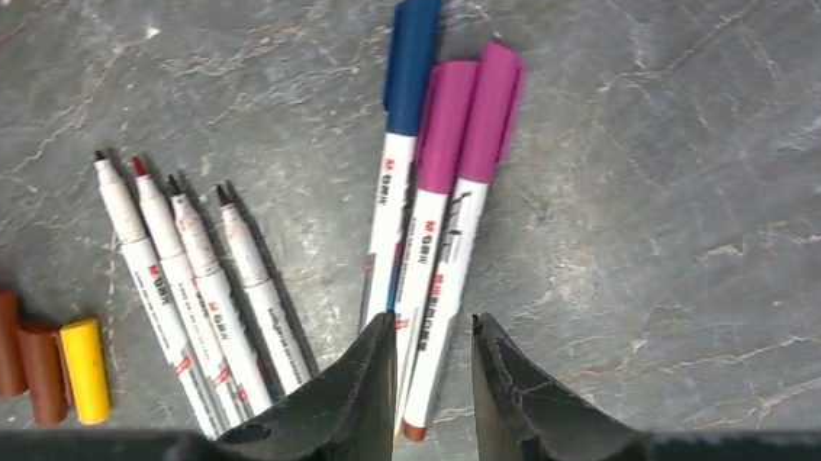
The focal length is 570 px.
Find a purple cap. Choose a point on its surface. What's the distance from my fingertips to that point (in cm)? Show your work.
Where the fingertips would meet: at (433, 332), depth ≈ 14.9 cm
Purple cap: at (448, 96), depth ≈ 17.3 cm
Ahead = object depth - fingertip depth = 17.3 - 14.9 = 2.4 cm
Right of the fingertips ≈ 0.4 cm
Down from the fingertips ≈ -6.9 cm
Distance = √(ahead² + right² + down²) = √(2.4² + 0.4² + (-6.9)²) = 7.3 cm
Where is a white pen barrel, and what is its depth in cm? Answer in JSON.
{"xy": [287, 360], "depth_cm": 21.1}
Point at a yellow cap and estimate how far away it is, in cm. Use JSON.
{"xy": [81, 345], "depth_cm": 20.9}
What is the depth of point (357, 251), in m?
0.200
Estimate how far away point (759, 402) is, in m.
0.207
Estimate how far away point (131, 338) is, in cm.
21.6
